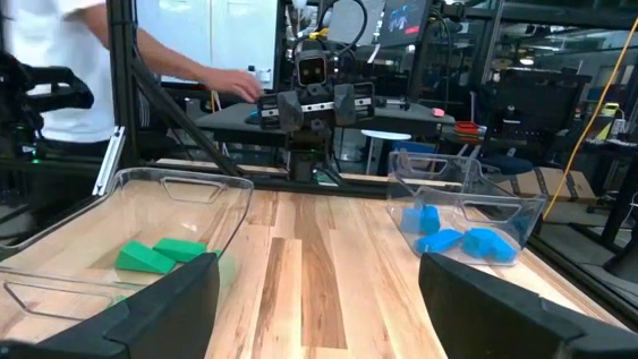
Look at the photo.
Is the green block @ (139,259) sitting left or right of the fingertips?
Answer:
Easy: left.
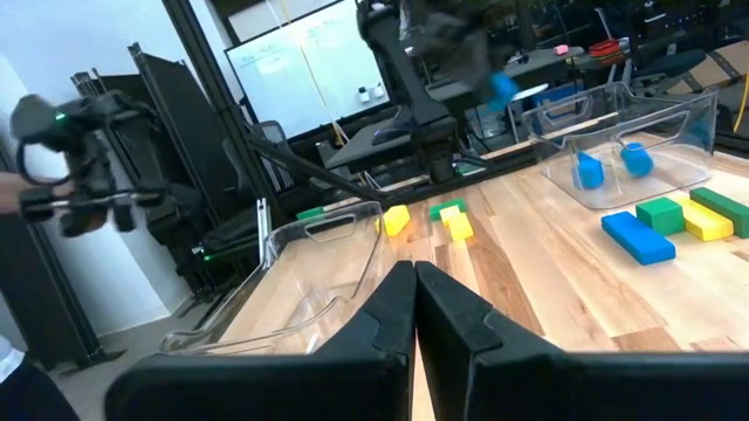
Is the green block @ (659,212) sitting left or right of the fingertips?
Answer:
Easy: right.
